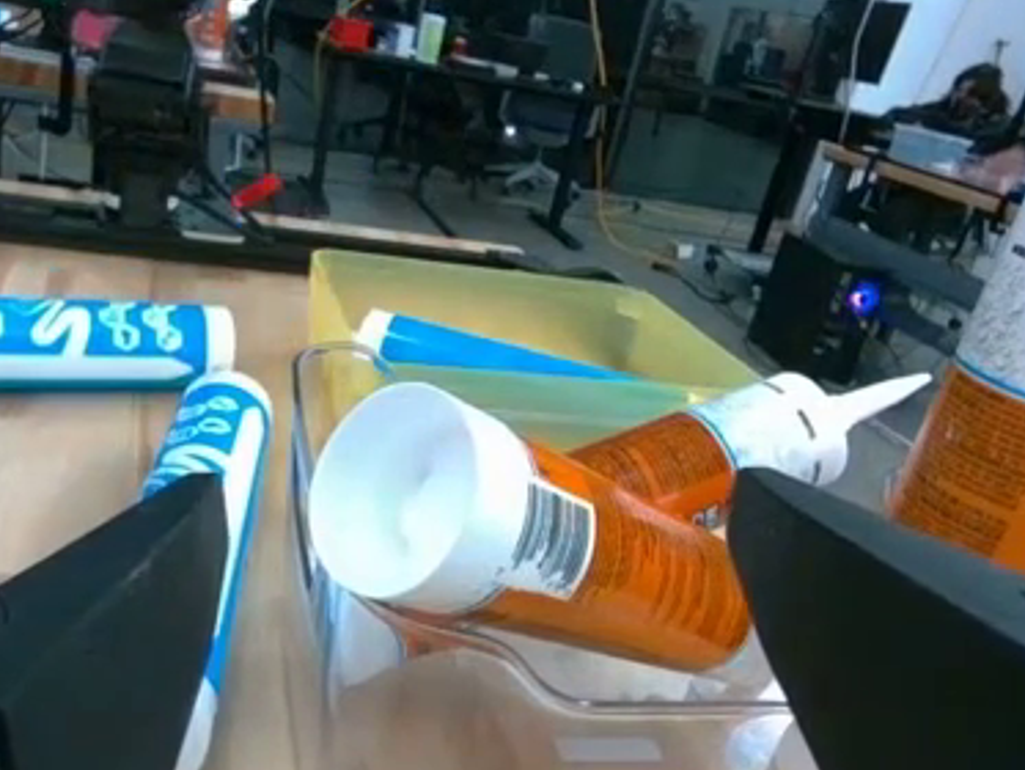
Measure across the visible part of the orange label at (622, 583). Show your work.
True size ≈ 4.1 cm
Edge pixels: (597, 650), (653, 506)
Size in the image = √((653 - 597)² + (650 - 506)²) = 155 px
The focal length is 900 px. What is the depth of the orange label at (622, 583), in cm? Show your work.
Distance from the camera = focal length · true size / size in the image = 900 · 4.1 / 155 = 23.8 cm
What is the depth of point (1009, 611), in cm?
6.9
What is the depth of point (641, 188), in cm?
521.1
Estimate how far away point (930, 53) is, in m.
3.811
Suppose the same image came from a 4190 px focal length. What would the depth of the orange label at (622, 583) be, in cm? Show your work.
Distance from the camera = focal length · true size / size in the image = 4190 · 4.1 / 155 = 110.8 cm
